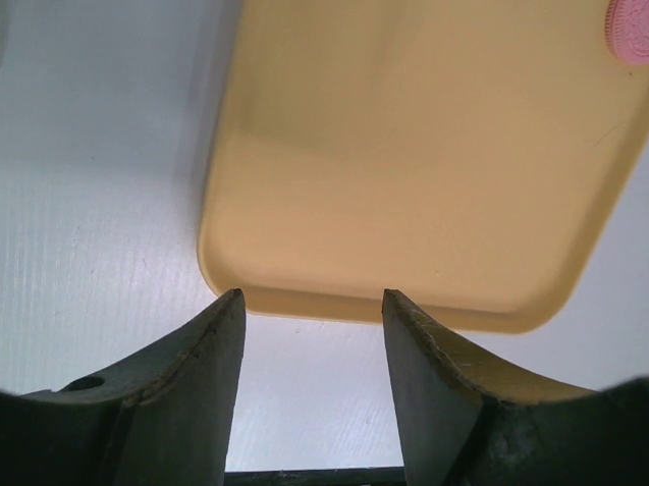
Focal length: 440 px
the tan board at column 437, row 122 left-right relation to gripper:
Right.
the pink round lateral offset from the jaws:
Right by 6.6 inches.
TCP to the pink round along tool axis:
5.6 inches.
